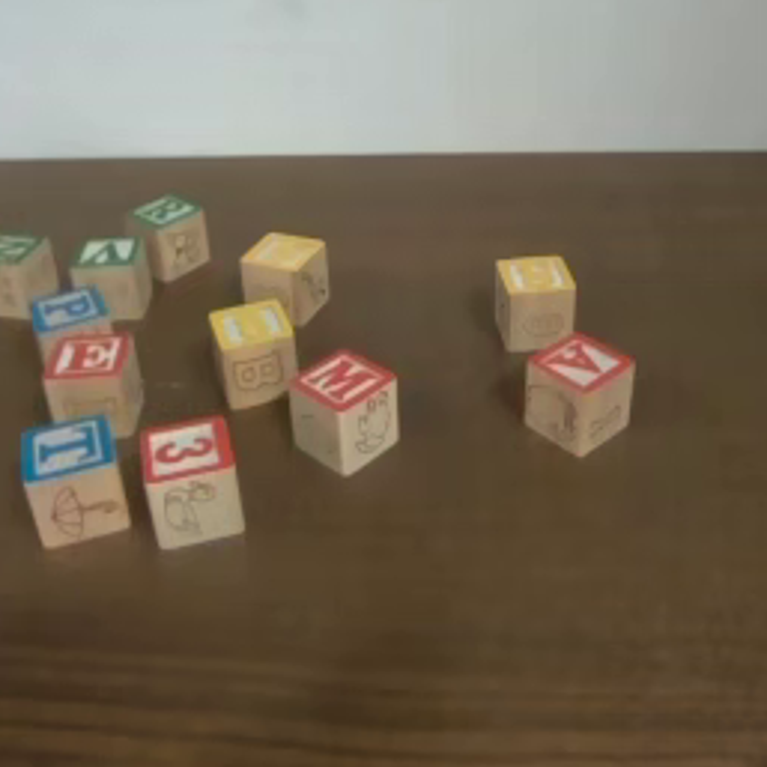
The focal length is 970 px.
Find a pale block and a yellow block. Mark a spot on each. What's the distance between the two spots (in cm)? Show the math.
Pale block: at (192, 490), depth ≈ 32.6 cm
Yellow block: at (246, 326), depth ≈ 39.9 cm
Difference across the image ≈ 5.1 cm
Depth difference = 39.9 - 32.6 = 7.3 cm
Total distance = √(difference across the image² + depth difference²) = √(5.1² + 7.3²) = 8.9 cm
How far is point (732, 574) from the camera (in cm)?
31.7
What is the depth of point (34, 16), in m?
0.591
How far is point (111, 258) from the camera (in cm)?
45.7
